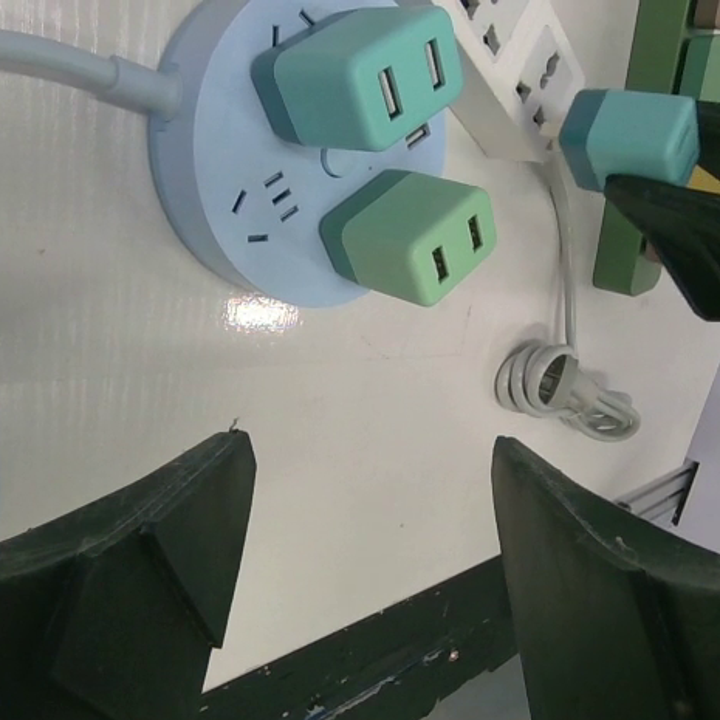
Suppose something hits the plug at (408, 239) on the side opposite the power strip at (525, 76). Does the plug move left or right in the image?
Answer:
right
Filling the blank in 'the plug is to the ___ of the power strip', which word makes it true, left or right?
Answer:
left
